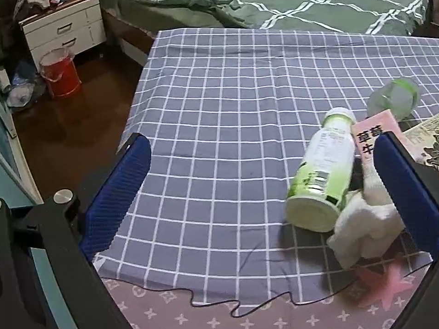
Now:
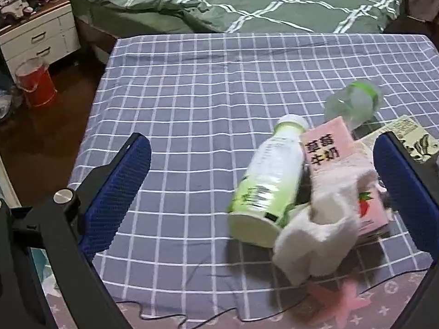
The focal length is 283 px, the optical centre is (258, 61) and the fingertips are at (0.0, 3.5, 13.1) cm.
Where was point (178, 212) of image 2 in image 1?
[231, 199]
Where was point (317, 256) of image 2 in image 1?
[372, 238]
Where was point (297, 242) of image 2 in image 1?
[359, 222]
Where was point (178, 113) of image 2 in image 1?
[225, 104]
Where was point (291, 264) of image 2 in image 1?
[349, 245]
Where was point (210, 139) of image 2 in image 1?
[259, 129]
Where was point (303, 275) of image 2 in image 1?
[354, 258]
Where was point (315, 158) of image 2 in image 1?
[366, 147]
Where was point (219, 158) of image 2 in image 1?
[270, 148]
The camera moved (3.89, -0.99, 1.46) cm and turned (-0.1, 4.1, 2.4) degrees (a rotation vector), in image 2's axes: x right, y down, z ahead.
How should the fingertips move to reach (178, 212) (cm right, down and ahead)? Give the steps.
In image 1: (231, 199)
Lens distortion: too large to triangulate
Estimated depth ≈ 24.2 cm
Right of the camera ≈ -7.9 cm
Down from the camera ≈ 15.0 cm
From the fingertips = (right, down, depth) − fingertips = (-7.9, 15.0, 24.2) − (0.0, 3.5, 13.1) = (-7.9, 11.5, 11.1) cm
Between the fingers? no
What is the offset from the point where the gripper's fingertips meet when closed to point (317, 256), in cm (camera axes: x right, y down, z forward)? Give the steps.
In image 1: (372, 238)
Lens distortion: too large to triangulate
Estimated depth ≈ 16.3 cm
Right of the camera ≈ 4.2 cm
Down from the camera ≈ 14.0 cm
From the fingertips = (right, down, depth) − fingertips = (4.2, 14.0, 16.3) − (0.0, 3.5, 13.1) = (4.2, 10.5, 3.2) cm
Between the fingers? no
